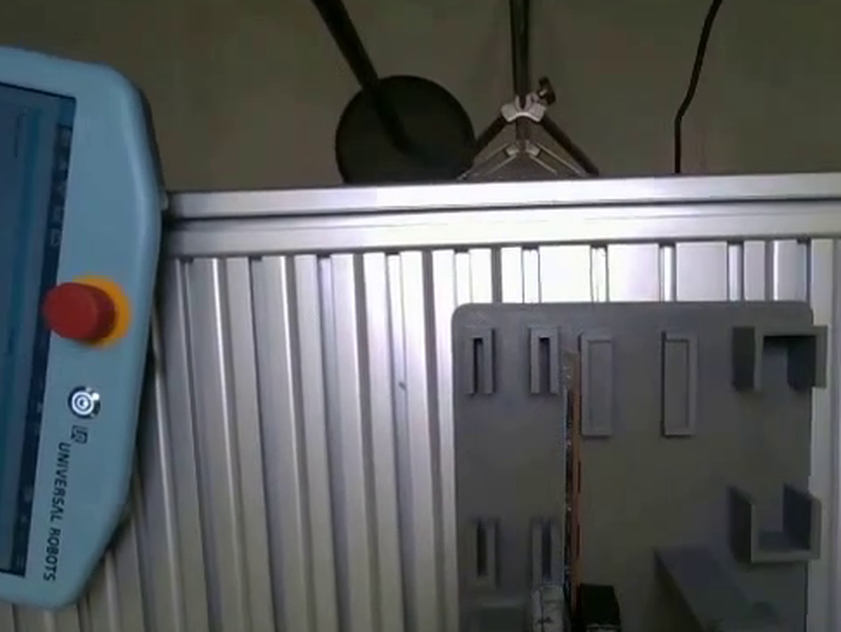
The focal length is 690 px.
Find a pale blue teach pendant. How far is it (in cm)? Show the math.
Pixel: (32, 324)
Edge pixels: (64, 59), (64, 606)
Span in pixels = 606 − 59 = 547 px
Physical span ≈ 29.0 cm
Distance from the camera = focal length × physical span / span in pixels = 690 × 29.0 / 547 = 36.6 cm
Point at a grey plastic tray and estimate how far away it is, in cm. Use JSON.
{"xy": [689, 482], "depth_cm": 39.6}
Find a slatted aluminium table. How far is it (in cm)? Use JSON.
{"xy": [308, 496], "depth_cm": 40.7}
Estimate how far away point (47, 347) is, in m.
0.360
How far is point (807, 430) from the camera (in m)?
0.395
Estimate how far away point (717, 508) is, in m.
0.398
